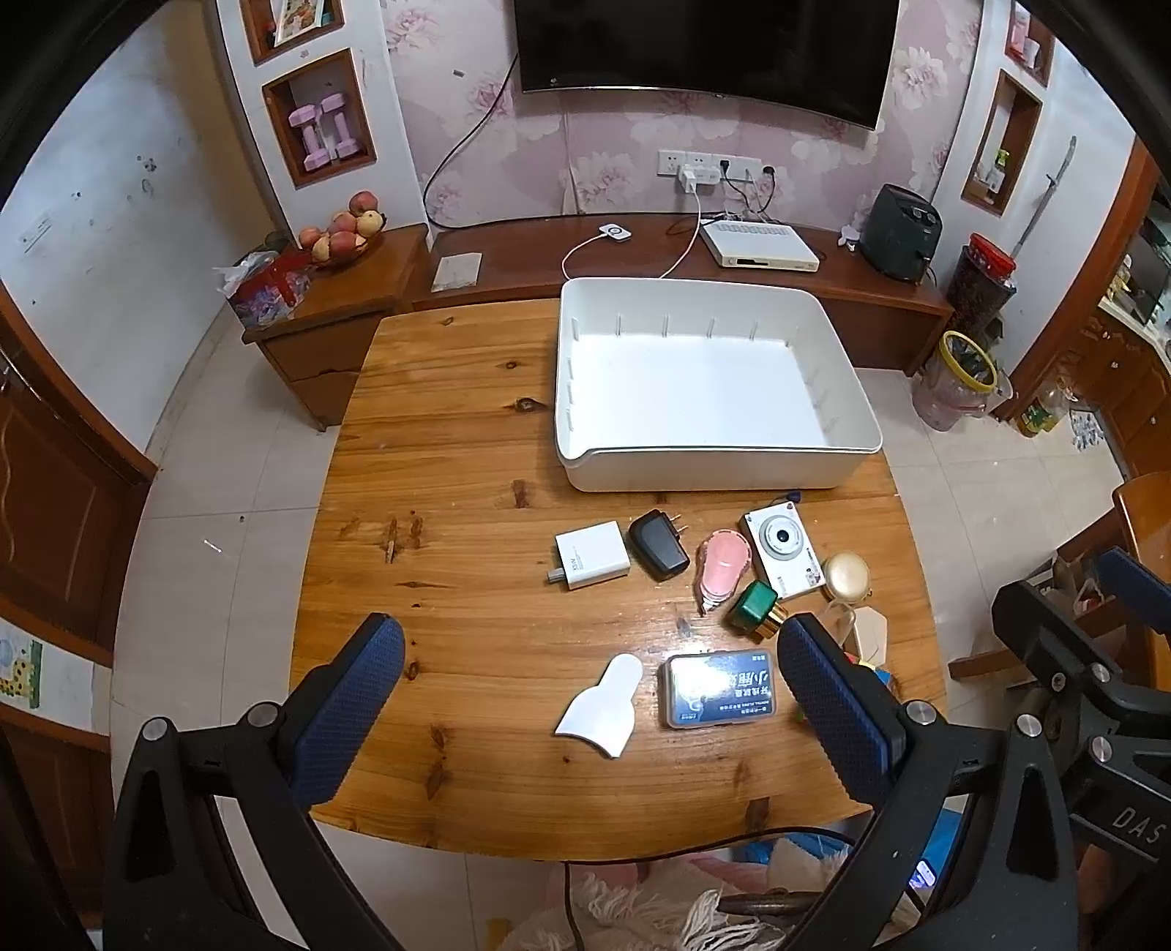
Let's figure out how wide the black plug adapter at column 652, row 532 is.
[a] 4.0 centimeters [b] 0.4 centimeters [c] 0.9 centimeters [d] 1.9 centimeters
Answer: [a]
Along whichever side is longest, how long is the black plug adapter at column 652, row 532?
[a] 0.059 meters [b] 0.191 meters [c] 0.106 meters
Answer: [a]
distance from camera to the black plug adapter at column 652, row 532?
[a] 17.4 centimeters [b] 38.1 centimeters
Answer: [b]
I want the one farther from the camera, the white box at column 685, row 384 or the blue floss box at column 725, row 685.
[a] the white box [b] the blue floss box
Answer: [a]
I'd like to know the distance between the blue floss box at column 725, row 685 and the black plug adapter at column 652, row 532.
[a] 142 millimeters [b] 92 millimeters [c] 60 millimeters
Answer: [a]
